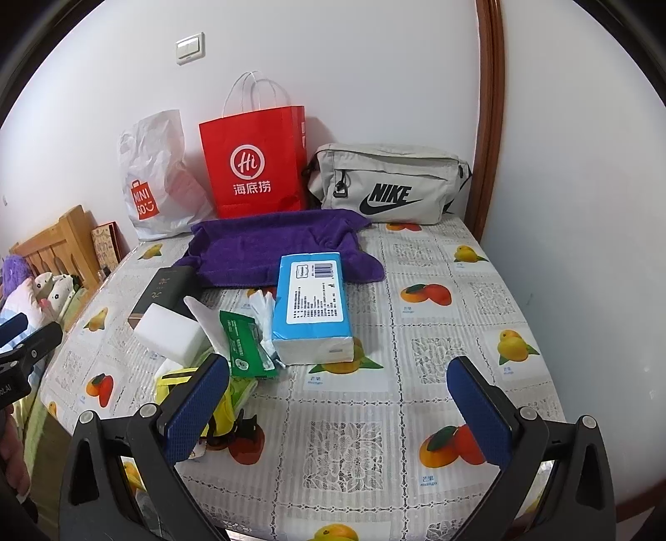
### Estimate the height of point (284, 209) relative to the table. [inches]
1.2 in.

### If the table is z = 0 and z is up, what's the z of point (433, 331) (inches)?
0.0 in.

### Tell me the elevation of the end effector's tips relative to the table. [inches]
6.4 in.

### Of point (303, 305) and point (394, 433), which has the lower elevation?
Point (394, 433).

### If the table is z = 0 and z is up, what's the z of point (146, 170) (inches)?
8.0 in.

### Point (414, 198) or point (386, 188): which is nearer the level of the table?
Point (414, 198).

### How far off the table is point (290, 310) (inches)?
2.3 in.

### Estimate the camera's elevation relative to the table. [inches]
10.7 in.

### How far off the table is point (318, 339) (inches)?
2.1 in.

